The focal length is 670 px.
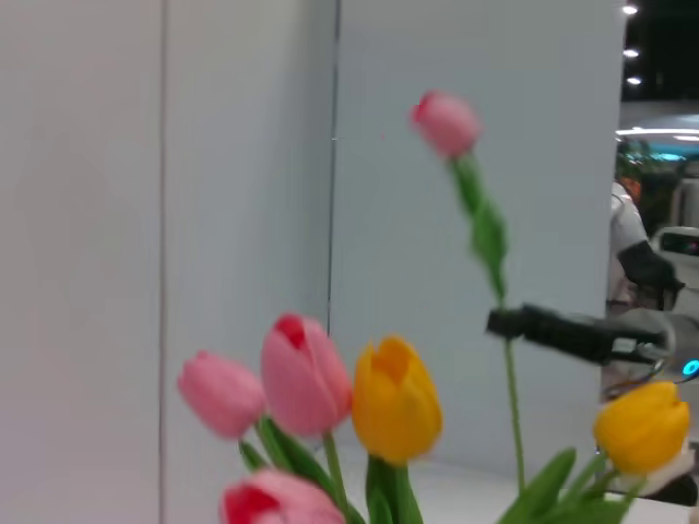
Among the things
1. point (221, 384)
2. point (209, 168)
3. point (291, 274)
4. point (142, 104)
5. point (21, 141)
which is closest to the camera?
point (221, 384)

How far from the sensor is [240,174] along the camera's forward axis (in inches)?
31.46

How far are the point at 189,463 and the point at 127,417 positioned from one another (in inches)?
5.08

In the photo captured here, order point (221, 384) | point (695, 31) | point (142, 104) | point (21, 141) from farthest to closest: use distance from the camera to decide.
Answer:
point (695, 31) → point (142, 104) → point (21, 141) → point (221, 384)

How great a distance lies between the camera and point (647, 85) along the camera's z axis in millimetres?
4626

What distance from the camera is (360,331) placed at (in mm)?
1056

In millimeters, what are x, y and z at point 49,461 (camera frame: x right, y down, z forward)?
(-245, 157, 555)

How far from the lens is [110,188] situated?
0.602 meters

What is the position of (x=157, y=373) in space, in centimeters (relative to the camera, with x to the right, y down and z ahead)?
(-19.3, 10.5, 67.9)

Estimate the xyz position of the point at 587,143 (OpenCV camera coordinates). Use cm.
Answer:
(31.6, -16.9, 89.3)

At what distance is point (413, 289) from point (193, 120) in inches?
17.44

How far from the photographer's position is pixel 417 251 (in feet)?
3.292

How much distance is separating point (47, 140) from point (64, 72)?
0.197 ft

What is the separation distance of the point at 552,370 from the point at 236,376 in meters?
0.718

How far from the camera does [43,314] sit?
0.540 meters

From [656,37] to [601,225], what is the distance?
4354 mm

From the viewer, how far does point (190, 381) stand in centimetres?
32.4

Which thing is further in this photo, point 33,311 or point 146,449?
point 146,449

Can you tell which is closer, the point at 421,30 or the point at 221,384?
the point at 221,384

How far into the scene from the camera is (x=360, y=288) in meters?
1.046

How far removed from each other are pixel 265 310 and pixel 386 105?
0.363 m

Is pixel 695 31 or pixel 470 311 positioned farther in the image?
pixel 695 31

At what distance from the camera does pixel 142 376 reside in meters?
0.658
